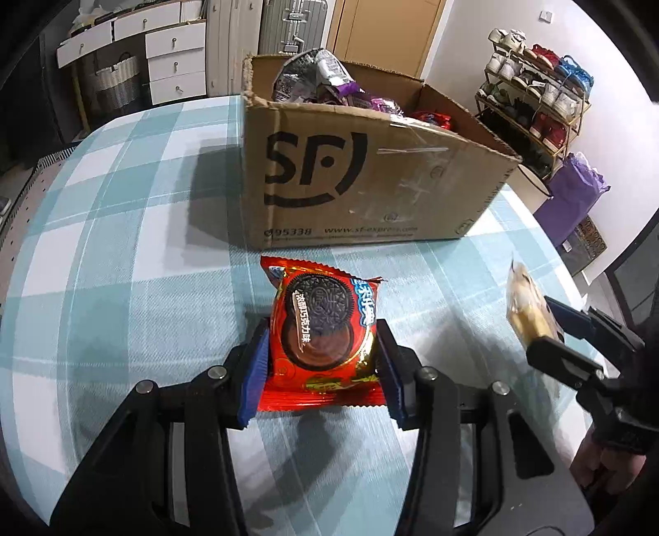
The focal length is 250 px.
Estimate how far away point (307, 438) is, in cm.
11.4
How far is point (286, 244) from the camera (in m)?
0.173
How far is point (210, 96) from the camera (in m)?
1.180
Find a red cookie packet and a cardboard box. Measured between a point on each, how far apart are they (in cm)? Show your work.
Red cookie packet: at (323, 330), depth ≈ 10.6 cm
Cardboard box: at (363, 181), depth ≈ 14.0 cm
Difference in the image plane ≈ 7.8 cm
Depth difference = 14.0 - 10.6 = 3.4 cm
Straight-line distance = √(difference in the image plane² + depth difference²) = √(7.8² + 3.4²) = 8.5 cm
